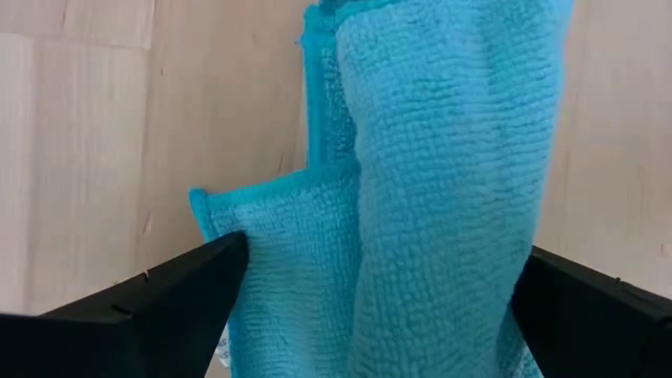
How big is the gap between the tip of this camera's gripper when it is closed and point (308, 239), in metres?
0.021

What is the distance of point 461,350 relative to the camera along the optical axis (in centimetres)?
8.1

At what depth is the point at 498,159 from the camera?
0.267 feet

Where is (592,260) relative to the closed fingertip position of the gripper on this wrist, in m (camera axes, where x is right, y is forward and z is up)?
(0.077, 0.006, -0.004)

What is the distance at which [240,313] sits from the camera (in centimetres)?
10.6

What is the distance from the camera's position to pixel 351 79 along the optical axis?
8.7 centimetres

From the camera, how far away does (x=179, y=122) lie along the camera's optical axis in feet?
0.340

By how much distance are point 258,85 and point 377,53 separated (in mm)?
40

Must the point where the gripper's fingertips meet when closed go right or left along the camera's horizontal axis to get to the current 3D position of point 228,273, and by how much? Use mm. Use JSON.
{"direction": "left", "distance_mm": 40}

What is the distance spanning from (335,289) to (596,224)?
9.2 cm

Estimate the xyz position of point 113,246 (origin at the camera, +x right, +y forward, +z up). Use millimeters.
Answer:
(-69, 104, -17)

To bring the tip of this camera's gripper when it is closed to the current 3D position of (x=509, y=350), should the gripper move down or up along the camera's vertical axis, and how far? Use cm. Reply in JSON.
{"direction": "down", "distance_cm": 2.6}

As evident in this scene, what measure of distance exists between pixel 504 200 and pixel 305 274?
59 mm

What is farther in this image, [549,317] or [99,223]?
[99,223]

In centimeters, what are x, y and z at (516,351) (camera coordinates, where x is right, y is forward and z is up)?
(5.1, 9.7, -4.6)

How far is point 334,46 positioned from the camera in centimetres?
9.9

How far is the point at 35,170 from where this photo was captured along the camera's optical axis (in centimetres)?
10.1

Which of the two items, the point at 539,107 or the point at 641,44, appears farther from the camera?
the point at 641,44

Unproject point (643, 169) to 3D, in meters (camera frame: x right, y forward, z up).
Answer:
(0.104, 0.115, 0.008)

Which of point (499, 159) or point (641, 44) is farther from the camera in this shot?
point (641, 44)

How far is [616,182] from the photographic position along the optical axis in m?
0.115

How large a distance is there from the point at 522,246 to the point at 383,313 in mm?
38

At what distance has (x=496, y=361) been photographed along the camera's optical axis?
93 millimetres

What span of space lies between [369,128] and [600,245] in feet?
0.309
